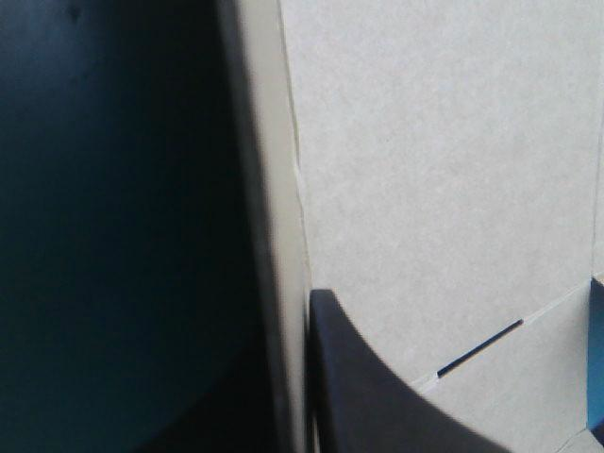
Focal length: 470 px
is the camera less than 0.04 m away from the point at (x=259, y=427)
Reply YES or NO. NO
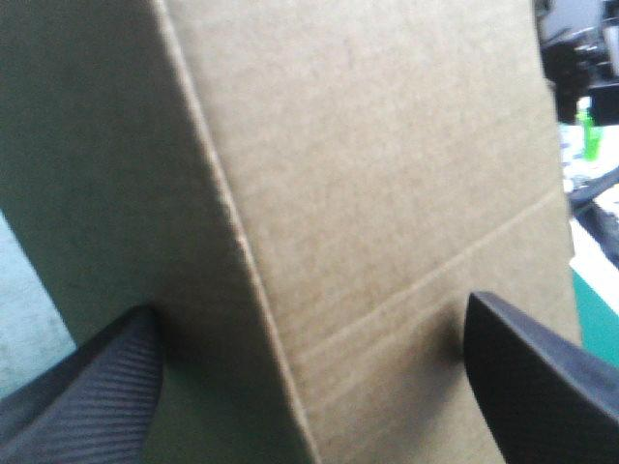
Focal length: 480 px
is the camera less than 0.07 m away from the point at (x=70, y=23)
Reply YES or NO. NO
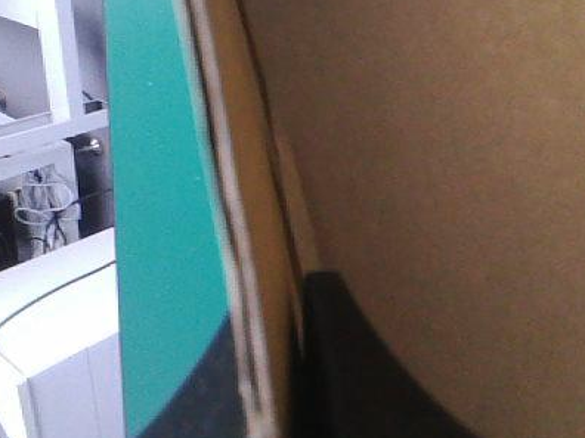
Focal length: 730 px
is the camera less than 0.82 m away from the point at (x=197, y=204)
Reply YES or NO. YES
